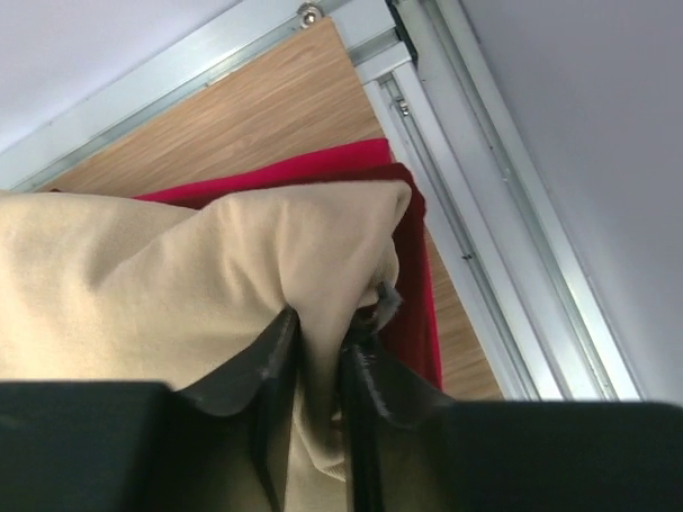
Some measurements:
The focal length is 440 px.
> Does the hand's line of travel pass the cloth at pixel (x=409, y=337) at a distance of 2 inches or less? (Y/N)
Y.
